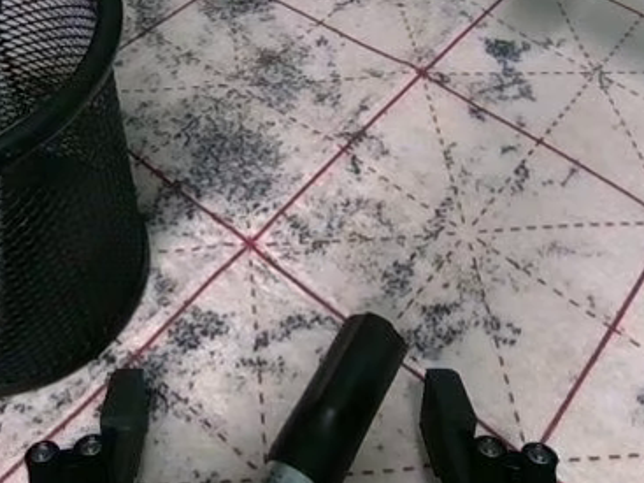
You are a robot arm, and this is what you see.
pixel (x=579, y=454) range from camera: 19.6 cm
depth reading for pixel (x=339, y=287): 21.5 cm
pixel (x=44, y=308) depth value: 16.2 cm
